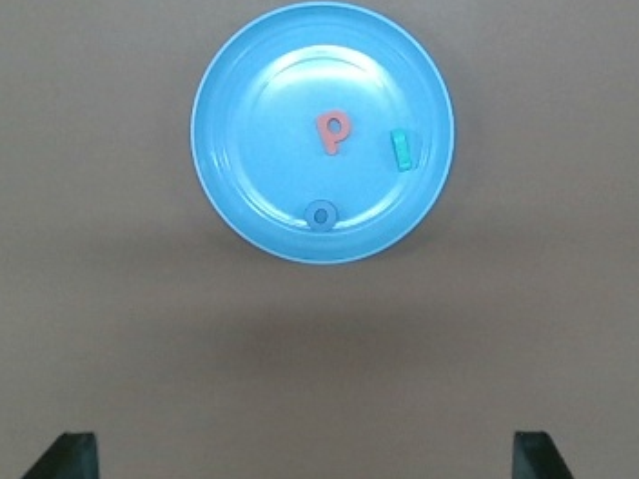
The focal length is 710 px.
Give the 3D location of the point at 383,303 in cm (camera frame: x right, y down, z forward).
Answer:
(5.3, 5.2, 57.8)

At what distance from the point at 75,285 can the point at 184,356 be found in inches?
4.11

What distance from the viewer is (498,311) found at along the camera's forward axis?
1.893 feet

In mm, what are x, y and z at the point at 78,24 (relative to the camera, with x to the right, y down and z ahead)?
(-185, -165, 536)

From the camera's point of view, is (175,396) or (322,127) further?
(175,396)

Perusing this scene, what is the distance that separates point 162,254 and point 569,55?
35.9 centimetres

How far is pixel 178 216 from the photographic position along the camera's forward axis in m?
0.57

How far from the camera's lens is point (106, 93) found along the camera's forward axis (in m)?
0.55

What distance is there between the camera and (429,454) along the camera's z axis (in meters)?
0.60

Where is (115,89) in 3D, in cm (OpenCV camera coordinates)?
(-15.9, -11.7, 54.6)

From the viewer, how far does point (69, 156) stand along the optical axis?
1.830ft

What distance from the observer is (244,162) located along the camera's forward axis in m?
0.55

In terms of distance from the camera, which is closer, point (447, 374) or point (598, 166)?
point (598, 166)

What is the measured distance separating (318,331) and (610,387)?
0.819 feet

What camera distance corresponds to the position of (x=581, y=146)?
548 mm

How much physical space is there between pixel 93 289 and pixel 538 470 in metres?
0.50

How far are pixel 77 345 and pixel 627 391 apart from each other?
0.46 metres

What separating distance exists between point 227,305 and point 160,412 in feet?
0.35

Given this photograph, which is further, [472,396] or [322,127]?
[472,396]

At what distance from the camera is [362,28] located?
523mm

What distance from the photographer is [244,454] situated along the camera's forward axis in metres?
0.61
